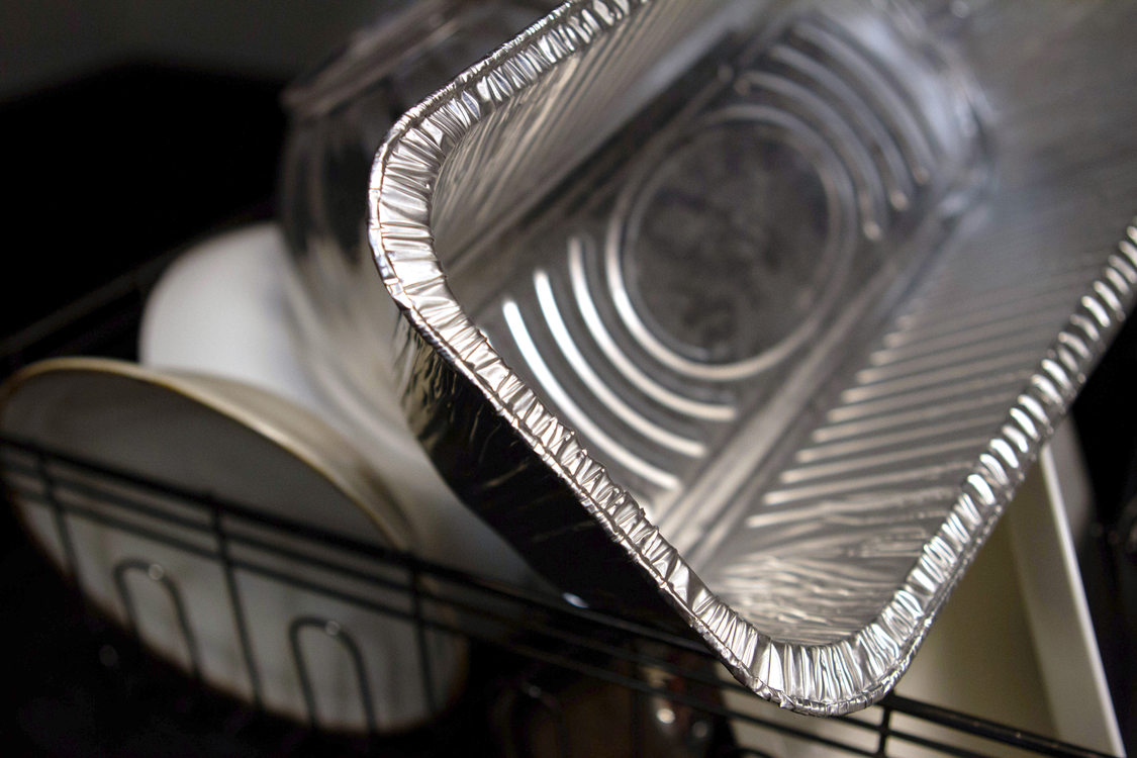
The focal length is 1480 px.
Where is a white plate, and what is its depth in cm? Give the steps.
Pixel: (265, 354)
Opposite edges: (176, 262), (531, 582)
Span in pixels = √((531 − 176)² + (582 − 262)²) = 478 px
Real span ≈ 18.0 cm
Distance from the camera = focal length × real span ÷ span in pixels = 1480 × 18.0 ÷ 478 = 55.7 cm
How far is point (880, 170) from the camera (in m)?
0.63
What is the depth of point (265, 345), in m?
0.56
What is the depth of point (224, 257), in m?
0.60
